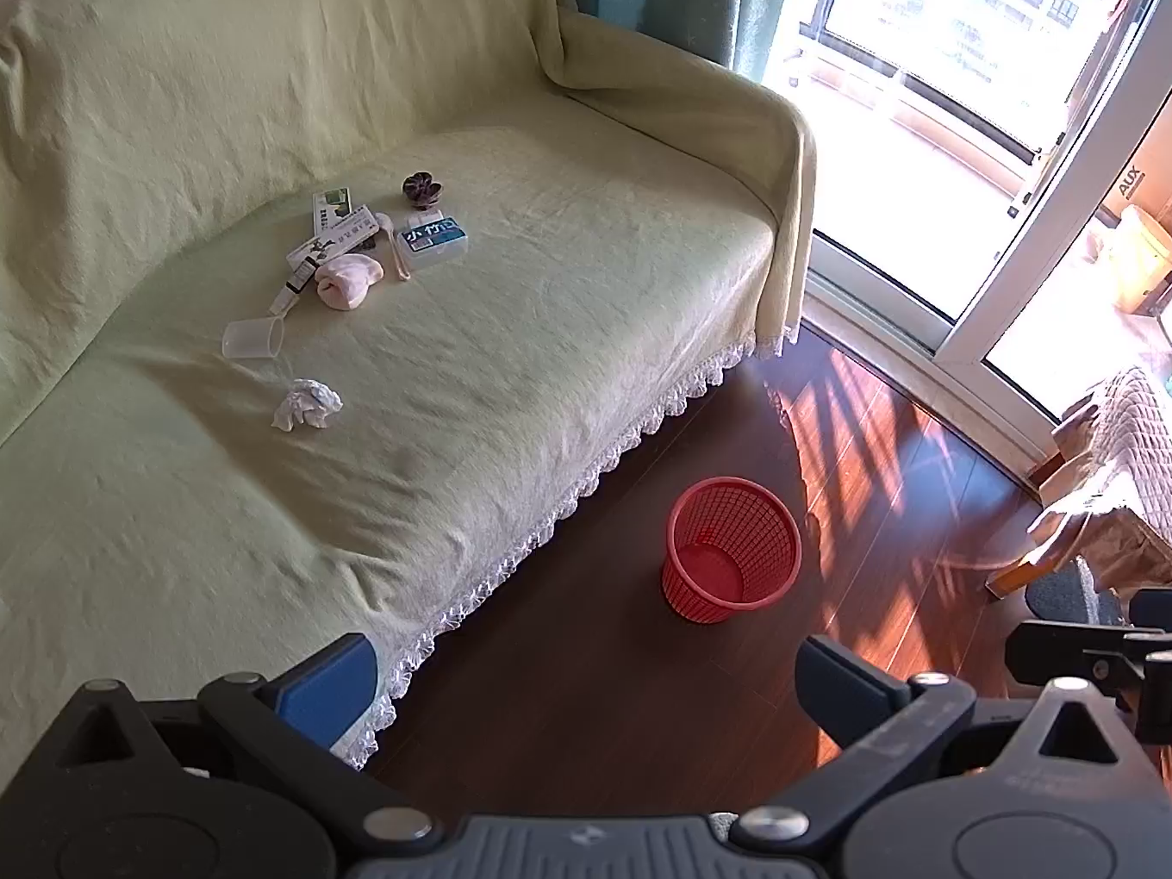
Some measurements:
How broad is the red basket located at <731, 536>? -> My estimate is 21.4 centimeters.
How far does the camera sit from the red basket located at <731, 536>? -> Approximately 109.7 centimeters.
